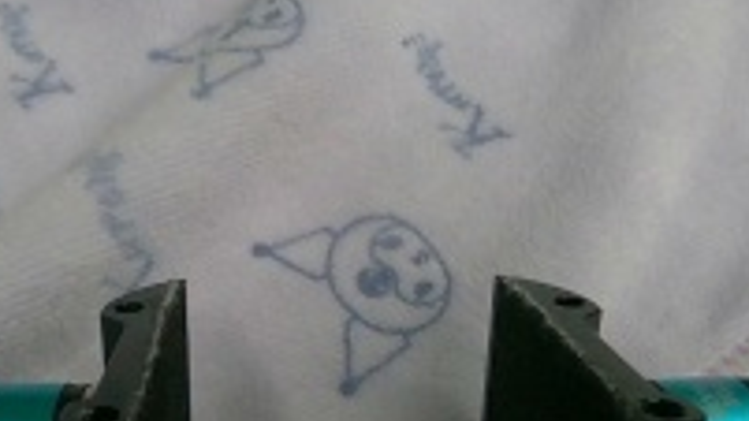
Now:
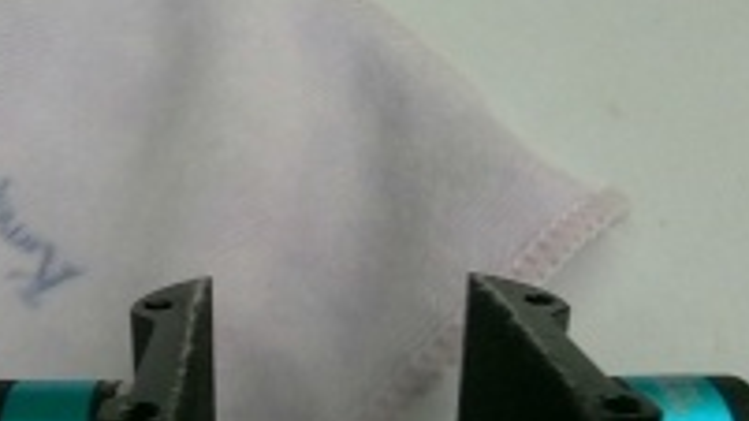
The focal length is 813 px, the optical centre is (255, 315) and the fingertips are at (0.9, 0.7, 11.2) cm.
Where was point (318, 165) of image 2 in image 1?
[745, 74]
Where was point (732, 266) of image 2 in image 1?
out of view
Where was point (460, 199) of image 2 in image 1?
out of view
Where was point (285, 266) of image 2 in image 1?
[711, 161]
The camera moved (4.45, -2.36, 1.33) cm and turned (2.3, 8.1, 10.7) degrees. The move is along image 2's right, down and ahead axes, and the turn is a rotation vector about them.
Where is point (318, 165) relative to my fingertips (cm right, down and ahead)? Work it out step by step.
In image 1: (745, 74)
Lens distortion: small
Without the rotation = (745, 74) rotated by (-2.3, -8.1, -10.7) degrees = (551, 54)
Shift in x = 551 − 318 = 233 px
Pixels from centre = 551 − 255 = 296 px
Depth = (focal length × move right − pixels from centre × move ahead) / shift = (813 × 4.45 − 296 × 1.33) / 233 = (3617.85 − 393.68) / 233 = 3224.17 / 233 = 13.8 cm
Right of the camera = (x − centre x) × depth / focal length = (318 − 255) × 13.8 / 813 = 1.1 cm
Down from the camera = (y − centre y) × depth / focal length = (165 − 315) × 13.8 / 813 = -2.5 cm
Offset = (right, down, depth) − fingertips = (1.1, -2.5, 13.8) − (0.9, 0.7, 11.2) = (0.2, -3.2, 2.6) cm
Would closing now pinch that exact spot? no
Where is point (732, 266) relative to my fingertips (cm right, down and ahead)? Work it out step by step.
In image 1: out of view, so can't triangulate
Depth by eye ≈ 12.8 cm
Right of the camera = (x − centre x) × depth / focal length = (732 − 255) × 12.8 / 813 = 7.5 cm
Down from the camera = (y − centre y) × depth / focal length = (266 − 315) × 12.8 / 813 = -0.8 cm
Offset = (right, down, depth) − fingertips = (7.5, -0.8, 12.8) − (0.9, 0.7, 11.2) = (6.6, -1.5, 1.6) cm
Would closing now pinch that exact spot? no
